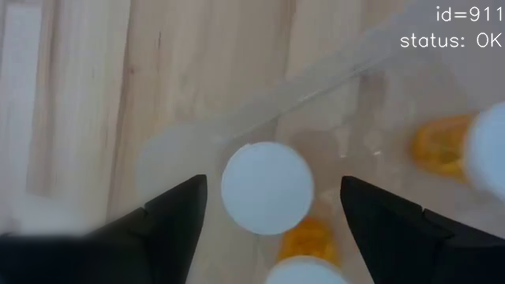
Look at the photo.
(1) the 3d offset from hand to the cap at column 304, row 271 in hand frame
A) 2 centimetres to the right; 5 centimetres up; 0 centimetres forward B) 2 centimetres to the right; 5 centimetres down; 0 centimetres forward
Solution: B) 2 centimetres to the right; 5 centimetres down; 0 centimetres forward
